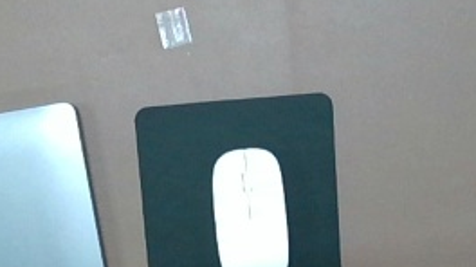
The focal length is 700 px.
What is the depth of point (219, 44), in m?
0.565
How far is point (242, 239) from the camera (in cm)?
58.6
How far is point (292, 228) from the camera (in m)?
0.582
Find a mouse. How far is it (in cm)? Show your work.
Position in the image: (249, 177)
Opposite edges: (216, 219), (286, 213)
Span in the image = √((286 − 216)² + (219 − 213)²) = 70 px
Real span ≈ 5.8 cm
Distance = focal length × real span ÷ span in the image = 700 × 5.8 ÷ 70 = 58.0 cm
